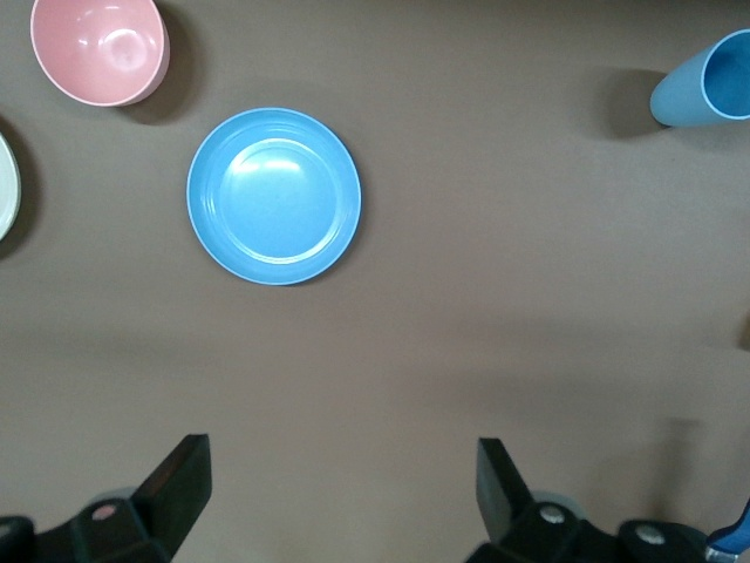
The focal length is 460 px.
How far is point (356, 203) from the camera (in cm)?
52.0
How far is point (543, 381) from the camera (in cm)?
56.7
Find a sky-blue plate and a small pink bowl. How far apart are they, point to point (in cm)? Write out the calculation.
Sky-blue plate: at (274, 194), depth ≈ 53.1 cm
Small pink bowl: at (100, 49), depth ≈ 49.8 cm
Gap across the image ≈ 24.3 cm
Depth gap = 53.1 − 49.8 = 3.3 cm
Straight-line distance = √(gap across the image² + depth gap²) = √(24.3² + 3.3²) = 24.5 cm
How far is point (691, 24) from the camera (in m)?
0.501
